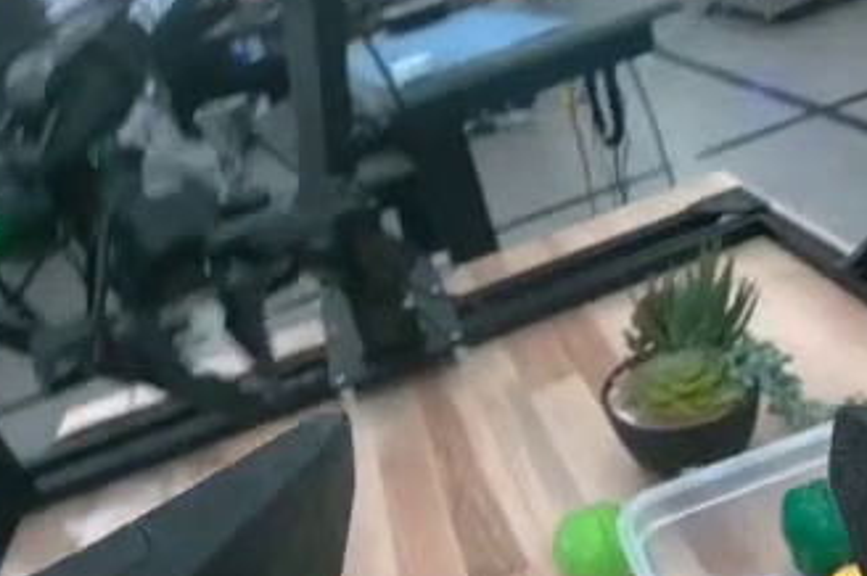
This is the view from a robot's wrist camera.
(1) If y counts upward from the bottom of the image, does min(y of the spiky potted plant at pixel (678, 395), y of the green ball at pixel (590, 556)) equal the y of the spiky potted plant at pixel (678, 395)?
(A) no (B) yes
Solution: A
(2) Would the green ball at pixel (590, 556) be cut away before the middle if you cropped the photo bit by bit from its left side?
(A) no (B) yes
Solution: A
